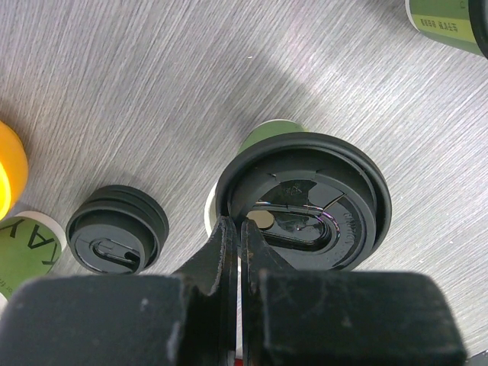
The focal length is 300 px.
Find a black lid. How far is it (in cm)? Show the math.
Location: (117, 232)
Edge pixels: (77, 211), (159, 252)
Apparent size = sqrt((159 - 77)**2 + (252 - 211)**2) = 92 px
Real size ~ 8.3 cm
Distance = focal length * real size / apparent size = 300 * 8.3 / 92 = 27.1 cm
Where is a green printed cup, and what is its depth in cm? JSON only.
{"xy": [33, 239], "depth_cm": 28.4}
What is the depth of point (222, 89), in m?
0.242
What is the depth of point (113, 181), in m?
0.291
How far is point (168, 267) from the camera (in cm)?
34.0
